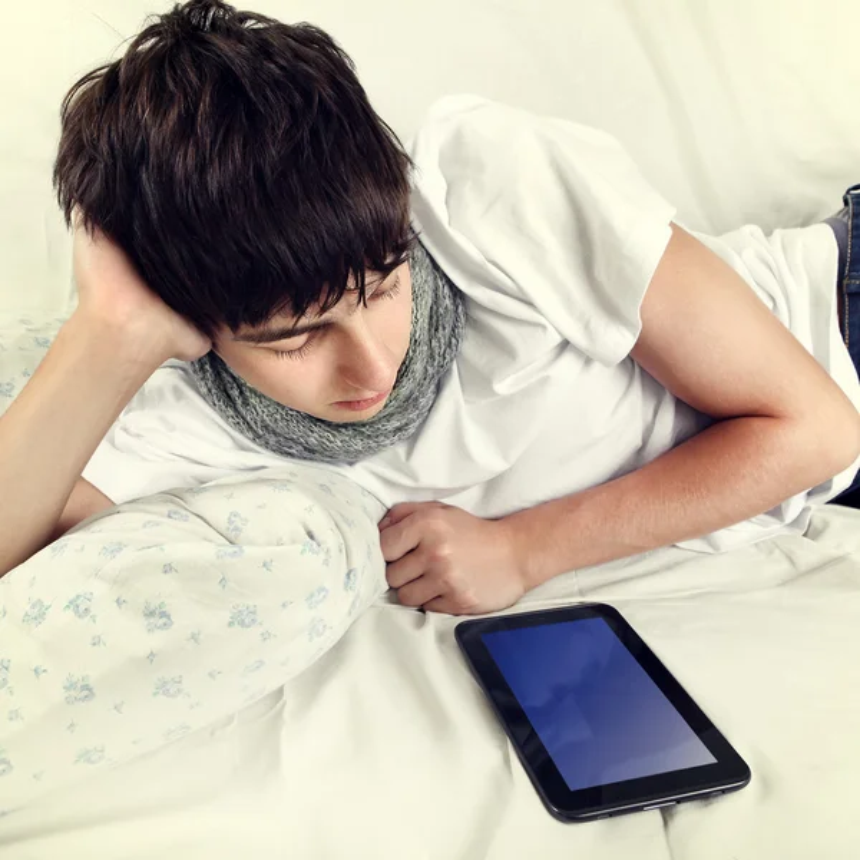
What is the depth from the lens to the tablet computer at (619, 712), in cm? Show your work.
Opposite edges: (456, 627), (748, 782)
Actual span across the view ≈ 22.2 cm
Span in the image = sqrt((748 - 456)^2 + (782 - 627)^2) = 331 px
Focal length ≈ 770 px
Distance from the camera = focal length * actual span / span in the image = 770 * 22.2 / 331 = 51.6 cm
